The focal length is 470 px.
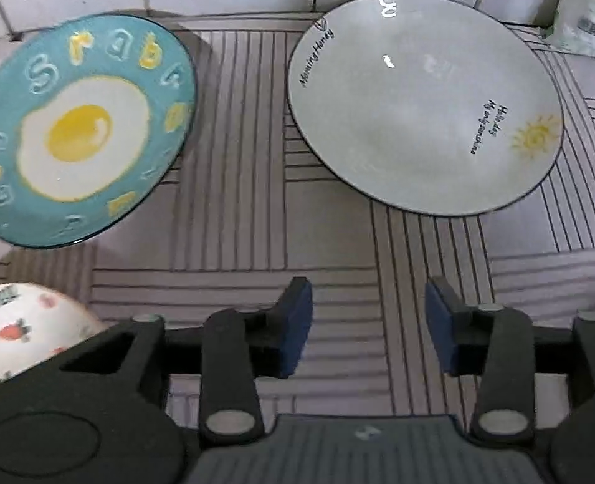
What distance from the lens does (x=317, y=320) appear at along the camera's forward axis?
273 millimetres

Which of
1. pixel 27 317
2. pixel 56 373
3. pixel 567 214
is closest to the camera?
pixel 56 373

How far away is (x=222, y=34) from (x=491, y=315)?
1.089 feet

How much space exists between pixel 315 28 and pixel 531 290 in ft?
0.786

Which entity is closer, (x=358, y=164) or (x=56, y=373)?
(x=56, y=373)

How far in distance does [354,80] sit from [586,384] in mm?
300

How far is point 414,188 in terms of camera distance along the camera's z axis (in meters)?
0.291

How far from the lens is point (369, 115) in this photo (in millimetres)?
324

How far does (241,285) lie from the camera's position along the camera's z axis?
0.282m

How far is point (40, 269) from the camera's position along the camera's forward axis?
28.3cm

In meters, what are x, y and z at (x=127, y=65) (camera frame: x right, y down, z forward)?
(-0.139, -0.134, 0.334)

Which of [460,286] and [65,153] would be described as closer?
[460,286]

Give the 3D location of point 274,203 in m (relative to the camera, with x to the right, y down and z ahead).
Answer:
(-0.015, -0.025, 0.301)

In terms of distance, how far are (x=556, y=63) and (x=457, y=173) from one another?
171 mm

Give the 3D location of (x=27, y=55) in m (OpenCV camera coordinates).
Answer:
(-0.232, -0.144, 0.319)

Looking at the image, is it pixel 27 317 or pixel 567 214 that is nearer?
pixel 27 317

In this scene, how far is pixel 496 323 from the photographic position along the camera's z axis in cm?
9.5

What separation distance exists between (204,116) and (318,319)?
0.164m

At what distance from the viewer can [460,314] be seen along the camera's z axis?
0.108 metres

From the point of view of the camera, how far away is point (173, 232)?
294 millimetres

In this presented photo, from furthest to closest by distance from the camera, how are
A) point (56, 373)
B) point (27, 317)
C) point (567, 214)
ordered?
point (567, 214), point (27, 317), point (56, 373)

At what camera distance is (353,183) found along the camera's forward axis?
27.0 centimetres

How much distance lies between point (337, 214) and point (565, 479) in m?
0.257
